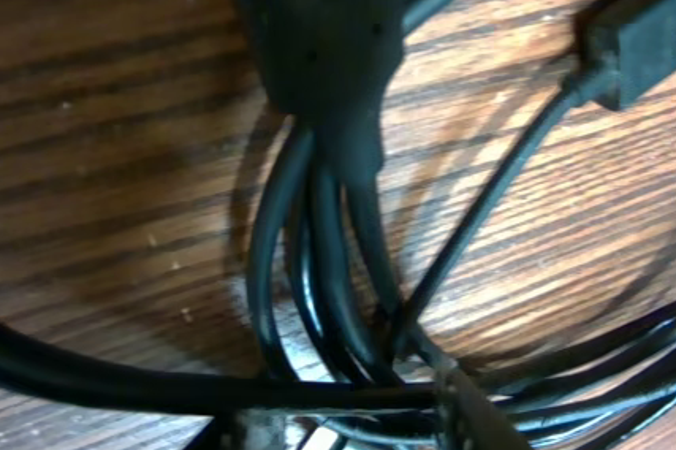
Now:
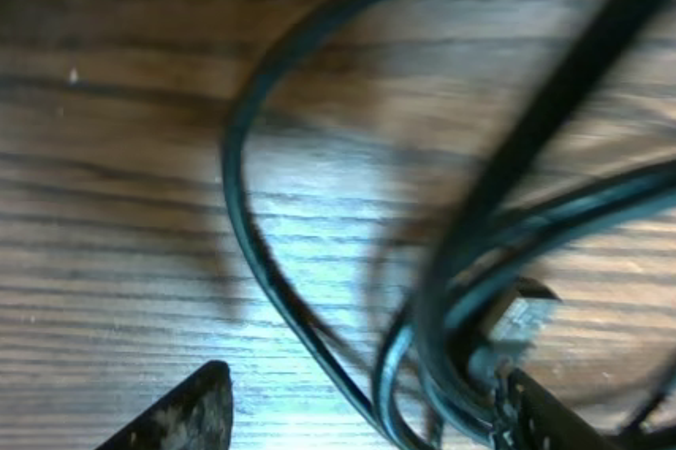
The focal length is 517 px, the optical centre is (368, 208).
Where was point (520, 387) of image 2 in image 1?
on the gripper
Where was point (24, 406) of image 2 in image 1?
out of view
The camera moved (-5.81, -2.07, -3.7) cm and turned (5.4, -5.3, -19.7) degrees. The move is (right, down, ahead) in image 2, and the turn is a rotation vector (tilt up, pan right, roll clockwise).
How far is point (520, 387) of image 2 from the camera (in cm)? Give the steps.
Match in image 1: it moves with the camera, so can't triangulate
Depth by eye ≈ 8.2 cm
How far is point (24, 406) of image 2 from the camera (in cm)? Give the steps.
Match in image 1: out of view, so can't triangulate
Depth by eye ≈ 11.1 cm
